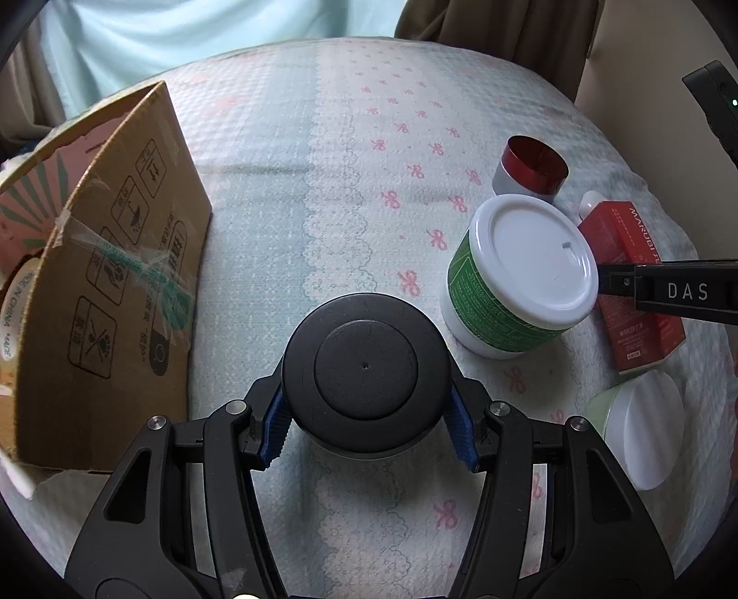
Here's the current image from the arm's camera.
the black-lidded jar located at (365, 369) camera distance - 7.4 cm
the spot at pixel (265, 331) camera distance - 13.7 cm
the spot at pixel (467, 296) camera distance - 11.6 cm
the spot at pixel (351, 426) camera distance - 6.8 cm
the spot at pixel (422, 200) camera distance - 18.4 cm
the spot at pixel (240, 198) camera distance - 17.9 cm
